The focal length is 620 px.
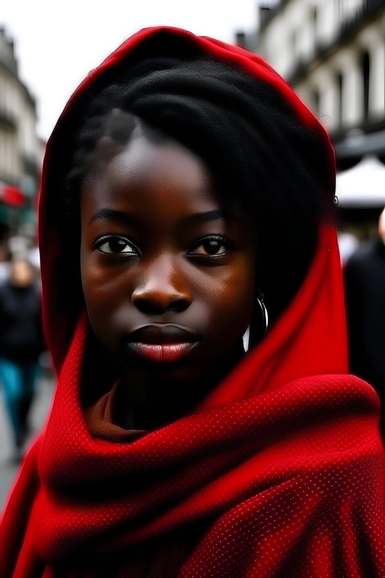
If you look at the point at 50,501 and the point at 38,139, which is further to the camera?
the point at 38,139

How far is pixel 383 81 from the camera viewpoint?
17.8m

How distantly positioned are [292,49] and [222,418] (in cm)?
2883

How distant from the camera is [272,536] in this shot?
881 millimetres

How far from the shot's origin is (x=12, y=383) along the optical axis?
211 inches

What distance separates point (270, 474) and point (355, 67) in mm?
21164

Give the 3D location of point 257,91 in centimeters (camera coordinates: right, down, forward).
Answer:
(10, -31, 98)

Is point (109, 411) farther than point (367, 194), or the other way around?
point (367, 194)

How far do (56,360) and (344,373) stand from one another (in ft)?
1.91

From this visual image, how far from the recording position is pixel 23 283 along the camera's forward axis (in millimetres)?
5586

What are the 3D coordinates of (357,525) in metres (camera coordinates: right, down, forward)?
(0.24, 0.35, 0.91)

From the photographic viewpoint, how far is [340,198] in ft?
3.80

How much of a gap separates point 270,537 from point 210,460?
136 millimetres

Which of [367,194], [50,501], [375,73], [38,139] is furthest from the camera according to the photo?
[38,139]

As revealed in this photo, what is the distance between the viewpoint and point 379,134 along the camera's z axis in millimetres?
11625

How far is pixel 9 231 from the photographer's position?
29531mm

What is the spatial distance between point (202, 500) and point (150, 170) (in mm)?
491

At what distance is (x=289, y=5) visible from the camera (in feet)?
88.9

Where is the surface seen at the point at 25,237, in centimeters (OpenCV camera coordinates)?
(-783, -243, 2914)

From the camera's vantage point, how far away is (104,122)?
1.01 meters

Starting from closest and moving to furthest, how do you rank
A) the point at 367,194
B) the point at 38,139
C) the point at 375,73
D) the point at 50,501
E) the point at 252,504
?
the point at 252,504
the point at 50,501
the point at 367,194
the point at 375,73
the point at 38,139

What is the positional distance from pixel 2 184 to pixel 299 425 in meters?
31.2
